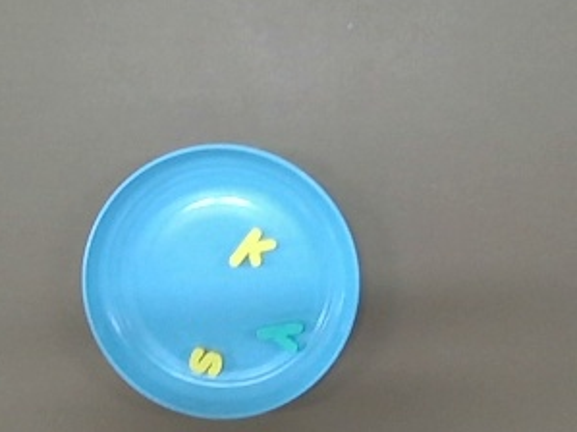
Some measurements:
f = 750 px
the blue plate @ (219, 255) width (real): 19.5 centimeters
